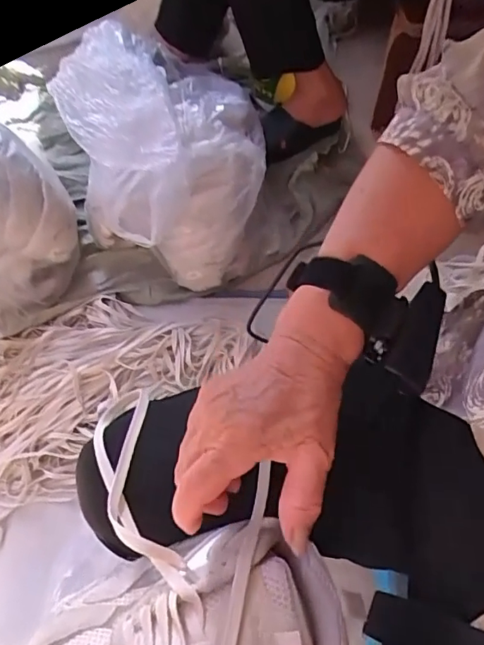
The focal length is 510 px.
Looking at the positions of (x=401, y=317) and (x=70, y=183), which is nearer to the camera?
(x=401, y=317)

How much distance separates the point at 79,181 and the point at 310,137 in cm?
51.3

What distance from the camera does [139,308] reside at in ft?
3.03

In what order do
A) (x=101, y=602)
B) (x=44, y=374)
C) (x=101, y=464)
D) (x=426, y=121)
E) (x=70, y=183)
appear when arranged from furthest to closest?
(x=70, y=183), (x=44, y=374), (x=101, y=464), (x=101, y=602), (x=426, y=121)

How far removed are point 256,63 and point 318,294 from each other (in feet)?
2.96

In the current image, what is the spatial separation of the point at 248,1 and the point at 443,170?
668 millimetres

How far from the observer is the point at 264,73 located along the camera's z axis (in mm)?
1060

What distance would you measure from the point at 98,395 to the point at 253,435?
0.57 meters

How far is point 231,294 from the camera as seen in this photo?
3.103ft

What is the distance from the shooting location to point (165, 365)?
80.9 cm

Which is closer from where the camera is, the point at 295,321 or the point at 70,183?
the point at 295,321

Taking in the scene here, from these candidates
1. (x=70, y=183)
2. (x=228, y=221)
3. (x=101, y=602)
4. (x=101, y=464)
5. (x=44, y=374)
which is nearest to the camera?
(x=101, y=602)

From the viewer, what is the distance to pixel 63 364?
2.634 ft

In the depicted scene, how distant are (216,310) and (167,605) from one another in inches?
26.54

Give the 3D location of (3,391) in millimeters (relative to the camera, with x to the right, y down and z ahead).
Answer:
(-391, 113, 830)

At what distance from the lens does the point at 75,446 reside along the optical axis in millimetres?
792

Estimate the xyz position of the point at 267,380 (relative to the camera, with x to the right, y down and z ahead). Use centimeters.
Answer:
(1.5, 3.3, 29.4)

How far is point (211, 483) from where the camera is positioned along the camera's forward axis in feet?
0.90

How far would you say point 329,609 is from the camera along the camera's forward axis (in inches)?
12.06

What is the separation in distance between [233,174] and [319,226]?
0.22m

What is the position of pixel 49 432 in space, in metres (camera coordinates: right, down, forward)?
(-0.301, 0.171, 0.792)

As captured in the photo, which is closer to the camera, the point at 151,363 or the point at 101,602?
the point at 101,602

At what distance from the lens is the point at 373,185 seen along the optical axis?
30.5 cm
